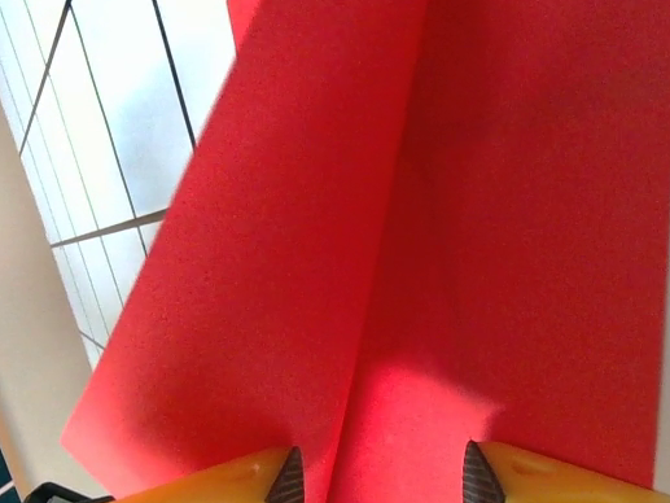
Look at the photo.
**Question:** Quick one: depth of the layered red paper located at (x=406, y=263)?
**Answer:** about 9.5 cm

**Question:** Gripper-to-layered red paper located at (x=406, y=263) alignment offset, please.
**Answer:** right 0.4 cm / up 3.3 cm

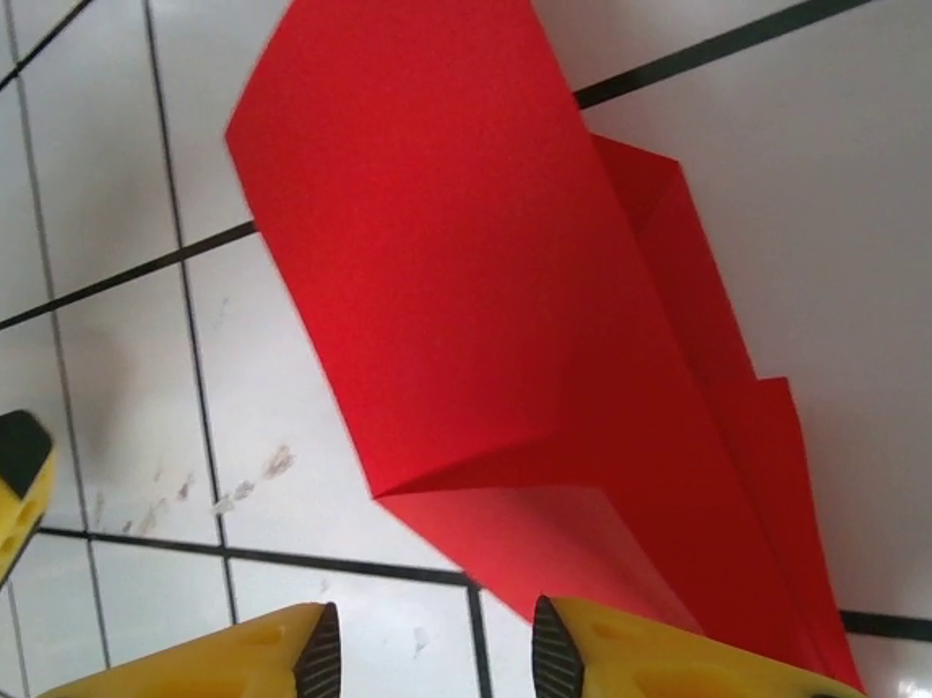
**Question:** Quick one: depth of the layered red paper located at (x=497, y=268)?
**Answer:** about 13.0 cm

**Question:** Gripper-to-layered red paper located at (x=497, y=268) alignment offset, please.
**Answer:** right 1.3 cm / up 3.8 cm

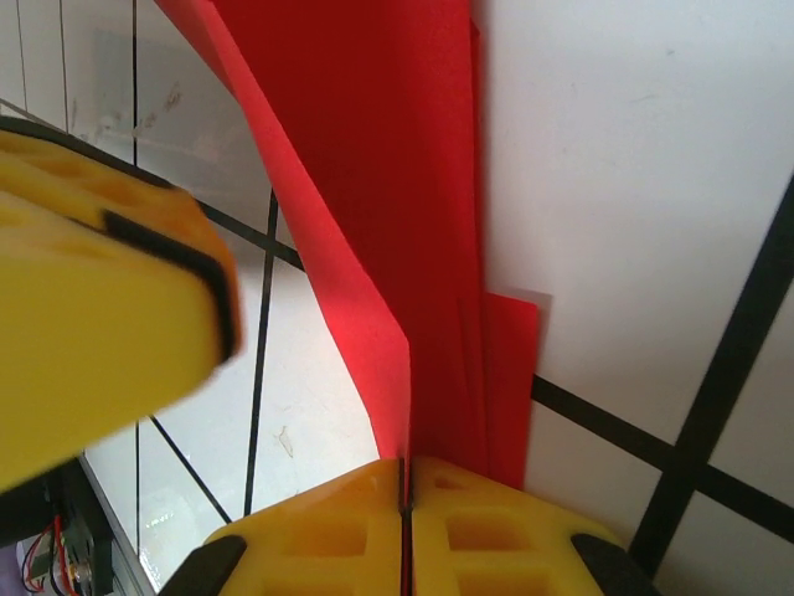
**Question:** Quick one: depth of the layered red paper located at (x=354, y=92)?
**Answer:** about 8.2 cm

**Question:** Gripper-to-layered red paper located at (x=354, y=92) alignment offset, please.
**Answer:** left 0.9 cm / up 6.7 cm

